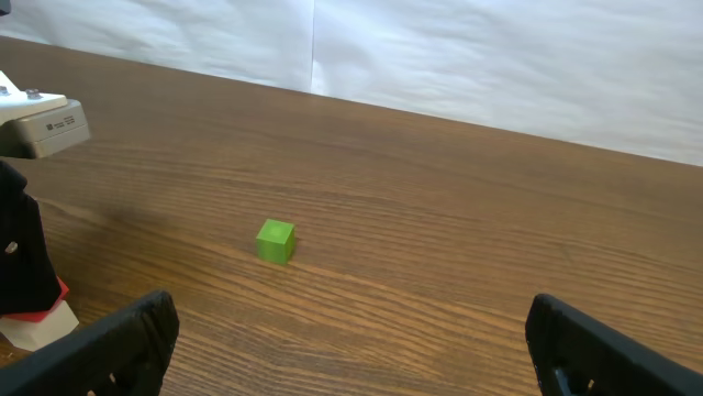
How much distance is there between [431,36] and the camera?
549 mm

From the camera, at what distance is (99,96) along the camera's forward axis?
559 mm

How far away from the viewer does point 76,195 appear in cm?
37.3

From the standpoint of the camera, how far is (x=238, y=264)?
319mm

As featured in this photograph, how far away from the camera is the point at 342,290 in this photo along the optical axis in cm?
30.8

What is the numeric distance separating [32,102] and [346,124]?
406mm

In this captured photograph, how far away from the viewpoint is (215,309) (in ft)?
0.915

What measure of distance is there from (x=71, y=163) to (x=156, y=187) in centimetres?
11.5

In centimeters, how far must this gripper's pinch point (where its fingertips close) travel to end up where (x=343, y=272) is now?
23.0

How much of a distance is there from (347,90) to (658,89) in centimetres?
46.8

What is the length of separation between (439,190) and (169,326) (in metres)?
0.388

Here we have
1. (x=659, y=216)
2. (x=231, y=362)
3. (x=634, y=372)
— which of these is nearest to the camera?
(x=634, y=372)

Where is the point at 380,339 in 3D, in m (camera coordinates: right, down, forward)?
(0.024, 0.105, 0.274)

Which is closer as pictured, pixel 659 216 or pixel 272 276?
pixel 272 276

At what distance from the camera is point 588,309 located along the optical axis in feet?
1.051

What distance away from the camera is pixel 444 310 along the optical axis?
0.302 metres

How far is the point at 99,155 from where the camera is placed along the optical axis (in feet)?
1.421

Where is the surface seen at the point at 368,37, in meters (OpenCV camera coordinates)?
(0.030, -0.261, 0.572)

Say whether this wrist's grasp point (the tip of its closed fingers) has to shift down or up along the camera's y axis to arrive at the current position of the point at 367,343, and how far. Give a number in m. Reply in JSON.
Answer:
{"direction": "down", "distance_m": 0.076}

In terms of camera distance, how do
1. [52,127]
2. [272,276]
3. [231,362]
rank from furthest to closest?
1. [272,276]
2. [231,362]
3. [52,127]

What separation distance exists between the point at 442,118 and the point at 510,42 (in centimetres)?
15.0

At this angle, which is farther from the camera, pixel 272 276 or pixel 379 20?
pixel 379 20

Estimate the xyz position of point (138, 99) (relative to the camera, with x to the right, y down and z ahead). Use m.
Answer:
(-0.333, -0.162, 0.566)

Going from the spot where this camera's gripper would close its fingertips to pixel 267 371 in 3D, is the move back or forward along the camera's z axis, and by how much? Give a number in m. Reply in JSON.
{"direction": "forward", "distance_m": 0.145}

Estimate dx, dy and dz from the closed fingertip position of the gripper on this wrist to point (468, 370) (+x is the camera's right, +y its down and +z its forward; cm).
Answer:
(8.7, 9.2, 16.2)

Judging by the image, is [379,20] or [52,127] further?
[379,20]

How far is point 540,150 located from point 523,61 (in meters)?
0.138
